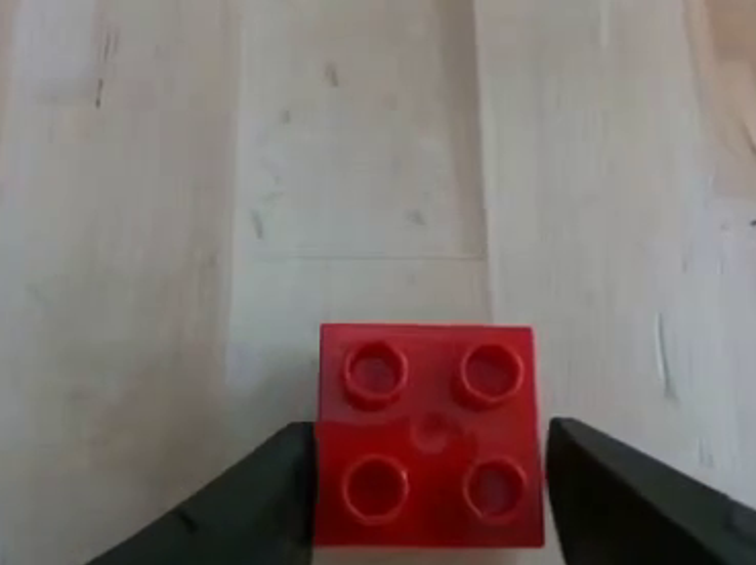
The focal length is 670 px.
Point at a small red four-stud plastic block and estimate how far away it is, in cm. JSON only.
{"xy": [429, 435], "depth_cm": 9.0}
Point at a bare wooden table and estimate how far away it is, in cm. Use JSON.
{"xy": [37, 287], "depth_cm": 11.2}
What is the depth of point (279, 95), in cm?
12.4
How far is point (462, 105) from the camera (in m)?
0.125
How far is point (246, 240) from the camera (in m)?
0.116
